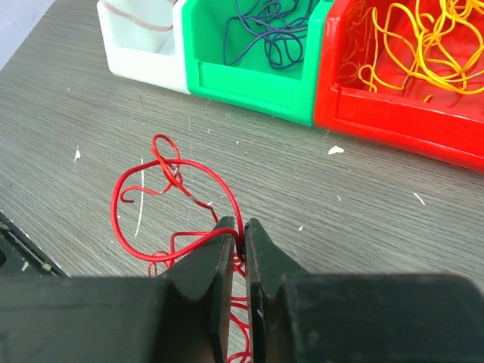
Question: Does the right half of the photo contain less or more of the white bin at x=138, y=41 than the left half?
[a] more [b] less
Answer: b

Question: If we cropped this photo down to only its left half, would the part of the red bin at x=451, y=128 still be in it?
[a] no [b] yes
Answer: a

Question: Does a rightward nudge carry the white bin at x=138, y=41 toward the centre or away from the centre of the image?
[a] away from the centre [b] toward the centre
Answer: b

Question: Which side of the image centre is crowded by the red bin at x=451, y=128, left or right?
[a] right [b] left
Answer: a

